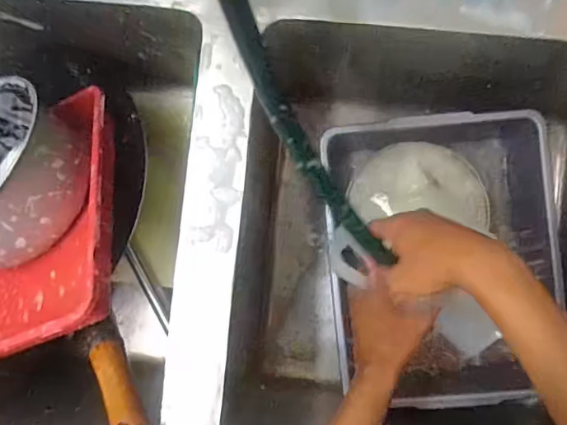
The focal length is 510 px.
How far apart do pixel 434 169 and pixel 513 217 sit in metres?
0.172

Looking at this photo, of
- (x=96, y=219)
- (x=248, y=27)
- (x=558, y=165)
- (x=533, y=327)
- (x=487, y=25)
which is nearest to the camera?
(x=533, y=327)

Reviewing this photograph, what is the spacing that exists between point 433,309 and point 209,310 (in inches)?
9.10

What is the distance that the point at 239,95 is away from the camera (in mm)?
519

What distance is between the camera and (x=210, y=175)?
1.710ft

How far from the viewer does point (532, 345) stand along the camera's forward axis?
33.1 cm

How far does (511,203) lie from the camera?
761mm

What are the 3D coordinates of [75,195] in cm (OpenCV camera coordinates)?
(-25.9, -2.1, 64.3)

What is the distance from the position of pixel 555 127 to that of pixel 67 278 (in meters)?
0.728

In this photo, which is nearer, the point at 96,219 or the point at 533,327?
the point at 533,327

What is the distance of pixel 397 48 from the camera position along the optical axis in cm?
78.2

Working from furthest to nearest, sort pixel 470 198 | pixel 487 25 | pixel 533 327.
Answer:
pixel 470 198 > pixel 487 25 > pixel 533 327

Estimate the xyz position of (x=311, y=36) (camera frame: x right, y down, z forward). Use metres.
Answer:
(0.034, -0.208, 0.601)

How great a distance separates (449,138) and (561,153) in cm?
17.2

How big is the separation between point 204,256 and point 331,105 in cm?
39.6

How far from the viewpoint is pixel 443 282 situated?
15.43 inches

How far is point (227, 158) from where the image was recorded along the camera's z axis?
52.1cm

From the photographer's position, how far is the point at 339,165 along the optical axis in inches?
30.98

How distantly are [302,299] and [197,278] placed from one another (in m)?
0.316

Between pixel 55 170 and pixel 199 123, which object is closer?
pixel 199 123

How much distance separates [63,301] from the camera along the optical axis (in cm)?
61.7

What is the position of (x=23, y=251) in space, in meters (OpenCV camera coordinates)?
(-0.311, 0.047, 0.618)

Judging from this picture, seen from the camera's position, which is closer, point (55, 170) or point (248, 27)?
point (248, 27)
